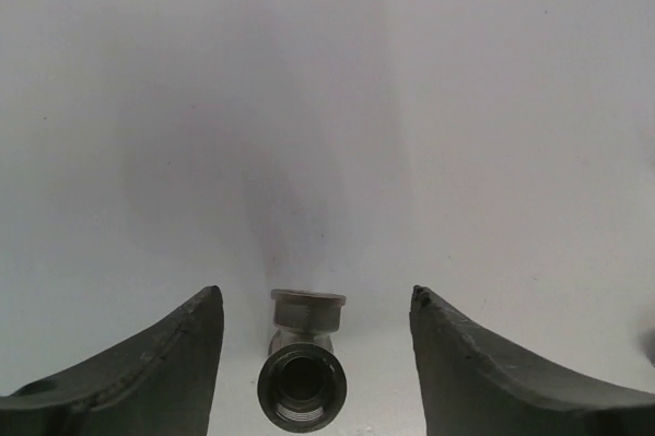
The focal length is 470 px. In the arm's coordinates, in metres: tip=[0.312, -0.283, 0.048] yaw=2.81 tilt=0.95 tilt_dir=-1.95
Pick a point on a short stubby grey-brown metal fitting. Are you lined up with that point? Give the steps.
Short stubby grey-brown metal fitting: at (301, 378)
Going straight down, the gripper lands at: (315, 298)
Offset right in the picture: about -0.006 m
Offset up in the picture: about -0.023 m
Picture right, in the arm's axes = (cos(yaw), sin(yaw)) = (cos(2.81), sin(2.81)) = (-0.946, 0.326)
Picture up, in the arm's axes = (-sin(yaw), cos(yaw)) = (-0.326, -0.946)
Move = offset right * picture right + offset up * picture up = -0.006 * (-0.946, 0.326) + (-0.023) * (-0.326, -0.946) = (0.013, 0.020) m
Goal = tip + move = (0.312, -0.283) + (0.013, 0.020) = (0.325, -0.263) m
Length of the move = sqrt(0.013^2 + 0.020^2) = 0.024 m
Lined up (within 0.02 m)? 0.024 >= 0.02, so no
